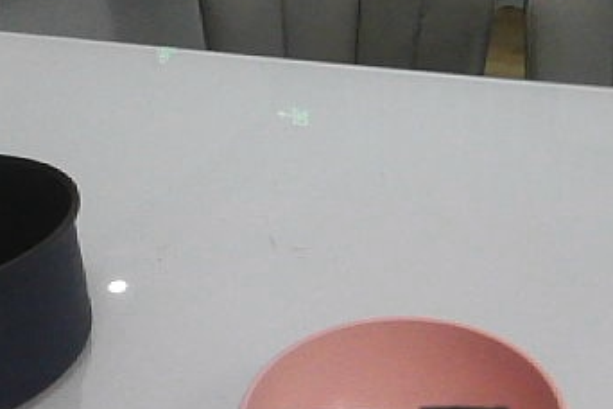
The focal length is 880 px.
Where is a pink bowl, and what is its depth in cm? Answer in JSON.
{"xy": [386, 366], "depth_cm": 42.9}
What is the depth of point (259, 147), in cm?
76.2
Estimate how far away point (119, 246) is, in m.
0.61
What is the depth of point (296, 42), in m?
1.45
